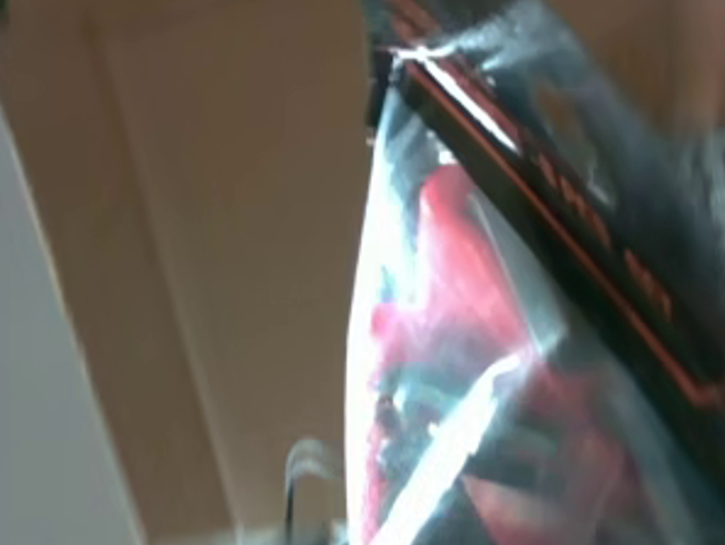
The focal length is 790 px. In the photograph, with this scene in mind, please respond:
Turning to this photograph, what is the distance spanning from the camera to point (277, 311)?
3.264 feet

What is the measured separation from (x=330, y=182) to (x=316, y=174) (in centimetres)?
1.9

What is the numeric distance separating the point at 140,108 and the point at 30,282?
5.780ft

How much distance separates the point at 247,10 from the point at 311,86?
0.107 meters

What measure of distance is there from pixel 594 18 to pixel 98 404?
2.517ft

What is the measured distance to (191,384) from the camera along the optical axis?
40.65 inches

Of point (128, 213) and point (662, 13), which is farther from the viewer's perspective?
point (128, 213)

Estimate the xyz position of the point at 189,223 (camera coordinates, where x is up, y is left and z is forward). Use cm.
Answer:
(5.8, 21.0, 98.3)

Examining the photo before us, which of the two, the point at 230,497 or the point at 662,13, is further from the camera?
the point at 230,497

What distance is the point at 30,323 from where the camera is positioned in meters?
2.539

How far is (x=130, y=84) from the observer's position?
0.948m

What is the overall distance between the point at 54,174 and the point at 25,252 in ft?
5.458

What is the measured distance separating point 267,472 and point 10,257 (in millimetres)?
1776

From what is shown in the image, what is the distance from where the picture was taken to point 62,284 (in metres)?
1.016

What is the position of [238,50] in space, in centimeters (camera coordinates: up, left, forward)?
(25.1, 14.0, 92.7)

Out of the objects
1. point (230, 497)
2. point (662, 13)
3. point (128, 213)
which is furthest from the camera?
point (230, 497)

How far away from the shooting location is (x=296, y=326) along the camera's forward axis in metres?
0.995

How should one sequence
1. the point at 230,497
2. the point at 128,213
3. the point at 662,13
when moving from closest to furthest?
the point at 662,13, the point at 128,213, the point at 230,497

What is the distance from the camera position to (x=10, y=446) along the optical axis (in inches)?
102.74

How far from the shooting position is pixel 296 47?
0.918 m

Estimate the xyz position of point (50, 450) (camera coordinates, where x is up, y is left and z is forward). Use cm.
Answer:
(-58.9, 102.6, 260.4)

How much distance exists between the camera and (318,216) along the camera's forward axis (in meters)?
0.960
